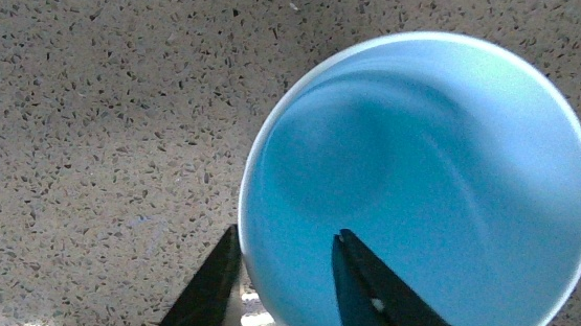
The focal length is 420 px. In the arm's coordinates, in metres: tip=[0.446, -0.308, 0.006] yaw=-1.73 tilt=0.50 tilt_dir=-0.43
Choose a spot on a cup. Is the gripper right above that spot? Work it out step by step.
Cup: at (496, 179)
Where the gripper would land: (245, 199)
Offset right in the image ≈ 0.060 m
Offset up in the image ≈ 0.016 m
Image right, in the arm's axes = (cos(yaw), sin(yaw)) = (cos(-1.73), sin(-1.73)) = (-0.159, -0.987)
Image up, in the arm's axes = (-sin(yaw), cos(yaw)) = (0.987, -0.159)
Move = offset right · image right + offset up · image up = 0.060 · (-0.159, -0.987) + 0.016 · (0.987, -0.159) = (0.006, -0.062) m
Target = tip + move = (0.446, -0.308) + (0.006, -0.062) = (0.452, -0.370) m
Length of the move = √(0.006² + (-0.062)²) = 0.062 m
Lined up (within 0.02 m)? 0.062 ≥ 0.02, so no
